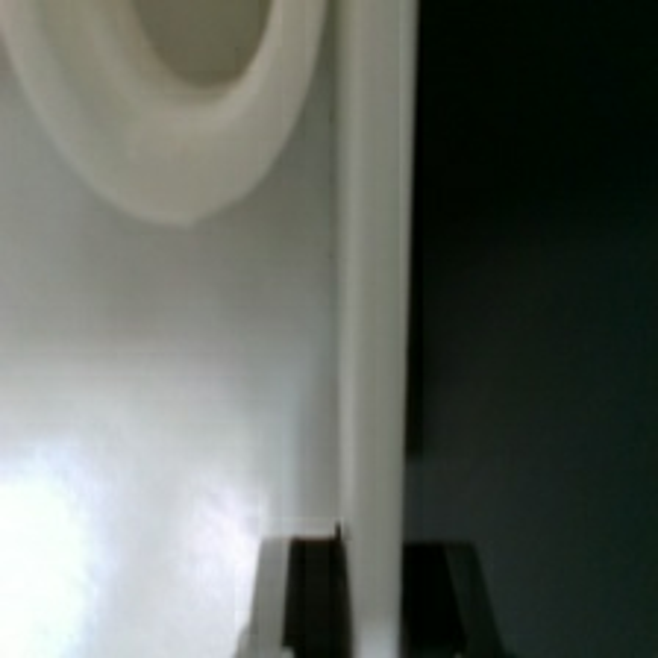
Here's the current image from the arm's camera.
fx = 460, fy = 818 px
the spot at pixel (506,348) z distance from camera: 11 centimetres
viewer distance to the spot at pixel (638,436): 12 centimetres
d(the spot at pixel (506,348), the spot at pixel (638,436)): 4 centimetres
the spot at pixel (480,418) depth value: 11 centimetres
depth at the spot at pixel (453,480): 11 centimetres
